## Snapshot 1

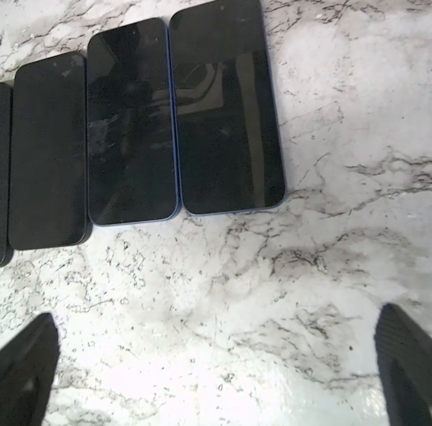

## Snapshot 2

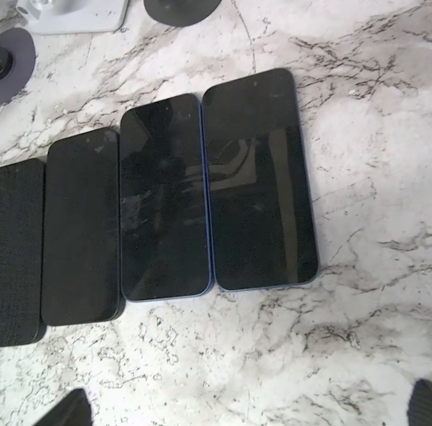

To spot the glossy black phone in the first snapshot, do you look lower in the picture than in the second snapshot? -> no
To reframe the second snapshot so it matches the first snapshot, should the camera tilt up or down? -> down
